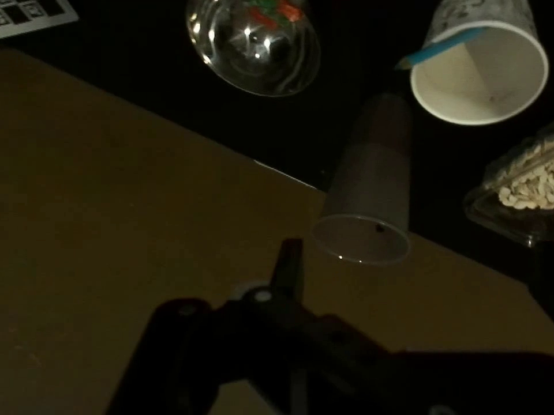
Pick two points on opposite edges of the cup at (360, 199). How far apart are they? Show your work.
Actual size ~ 16.5 cm
Edge pixels: (360, 262), (362, 111)
Size in the image = sqrt((362 - 360)**2 + (262 - 111)**2) = 151 px
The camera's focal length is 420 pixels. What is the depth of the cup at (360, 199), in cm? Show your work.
Depth = focal length * actual size / size in the image = 420 * 16.5 / 151 = 45.9 cm
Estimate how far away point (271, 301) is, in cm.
11.2
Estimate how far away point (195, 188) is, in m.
0.566
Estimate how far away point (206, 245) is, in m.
0.541
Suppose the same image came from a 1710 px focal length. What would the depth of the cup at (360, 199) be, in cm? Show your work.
Depth = focal length * actual size / size in the image = 1710 * 16.5 / 151 = 186.9 cm
